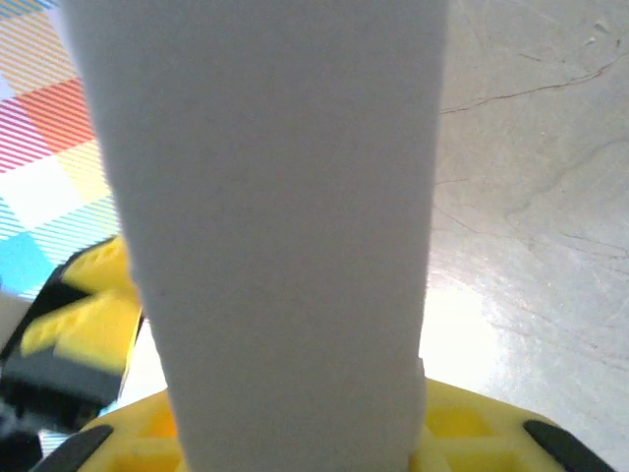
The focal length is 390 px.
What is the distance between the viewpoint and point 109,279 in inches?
9.13

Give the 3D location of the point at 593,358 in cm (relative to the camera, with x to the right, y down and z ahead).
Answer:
(10.4, 4.4, 14.0)

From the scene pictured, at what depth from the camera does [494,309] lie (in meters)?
0.172

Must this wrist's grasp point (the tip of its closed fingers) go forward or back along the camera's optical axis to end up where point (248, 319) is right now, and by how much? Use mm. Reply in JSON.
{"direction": "back", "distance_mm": 43}

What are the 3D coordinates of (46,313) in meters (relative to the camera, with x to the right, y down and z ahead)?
(-0.158, 0.045, 0.229)

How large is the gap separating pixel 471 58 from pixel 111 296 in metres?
0.191

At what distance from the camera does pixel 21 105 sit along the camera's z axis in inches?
21.40

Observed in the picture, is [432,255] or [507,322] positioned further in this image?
[432,255]

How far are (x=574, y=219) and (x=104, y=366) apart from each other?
0.214 m

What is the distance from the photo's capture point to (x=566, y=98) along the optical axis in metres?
0.106

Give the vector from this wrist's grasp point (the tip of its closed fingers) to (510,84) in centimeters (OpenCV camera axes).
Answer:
(6.0, -8.2, 2.4)

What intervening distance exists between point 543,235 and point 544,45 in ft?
0.201

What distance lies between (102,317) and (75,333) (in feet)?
0.044

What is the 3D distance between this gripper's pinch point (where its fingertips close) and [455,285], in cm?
11.8

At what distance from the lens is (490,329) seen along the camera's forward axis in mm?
181

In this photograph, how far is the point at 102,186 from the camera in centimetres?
62.8

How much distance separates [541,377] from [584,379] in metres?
0.021

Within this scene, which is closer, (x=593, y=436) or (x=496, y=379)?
(x=593, y=436)

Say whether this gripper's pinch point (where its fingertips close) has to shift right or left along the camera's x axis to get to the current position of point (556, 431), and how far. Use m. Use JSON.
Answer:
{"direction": "right", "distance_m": 0.038}

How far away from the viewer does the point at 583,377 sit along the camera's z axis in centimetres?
14.8

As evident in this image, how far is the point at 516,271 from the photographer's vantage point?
0.496 ft

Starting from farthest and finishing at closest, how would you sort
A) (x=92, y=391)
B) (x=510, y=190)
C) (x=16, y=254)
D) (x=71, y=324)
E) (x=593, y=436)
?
1. (x=16, y=254)
2. (x=92, y=391)
3. (x=71, y=324)
4. (x=593, y=436)
5. (x=510, y=190)

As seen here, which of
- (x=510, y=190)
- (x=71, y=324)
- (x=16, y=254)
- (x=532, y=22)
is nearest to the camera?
(x=532, y=22)

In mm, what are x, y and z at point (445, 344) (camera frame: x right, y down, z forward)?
(78, 61, 221)

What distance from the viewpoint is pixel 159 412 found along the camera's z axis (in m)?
0.068

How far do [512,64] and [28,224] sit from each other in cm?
68.5

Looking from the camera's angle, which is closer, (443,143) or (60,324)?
(443,143)
